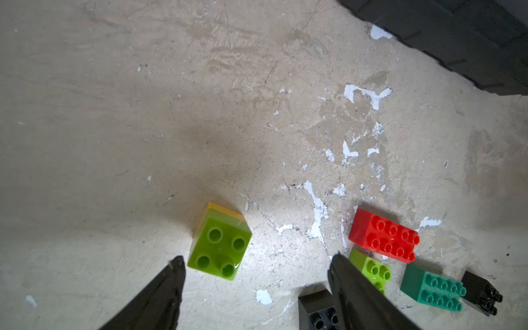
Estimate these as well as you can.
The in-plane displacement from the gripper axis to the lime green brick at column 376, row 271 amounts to 106 mm right and 73 mm down.
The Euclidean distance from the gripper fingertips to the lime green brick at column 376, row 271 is 137 mm.
